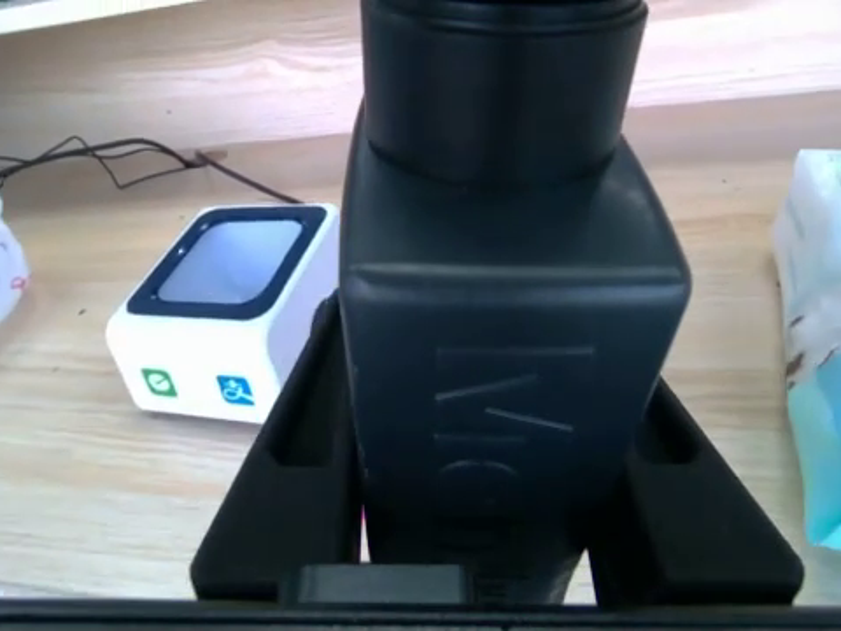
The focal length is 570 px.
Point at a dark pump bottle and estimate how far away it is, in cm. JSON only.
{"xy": [515, 279], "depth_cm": 5.5}
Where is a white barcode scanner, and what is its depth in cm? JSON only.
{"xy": [207, 330], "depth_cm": 26.6}
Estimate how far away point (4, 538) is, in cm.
26.4
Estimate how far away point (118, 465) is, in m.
0.288
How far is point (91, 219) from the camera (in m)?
0.542
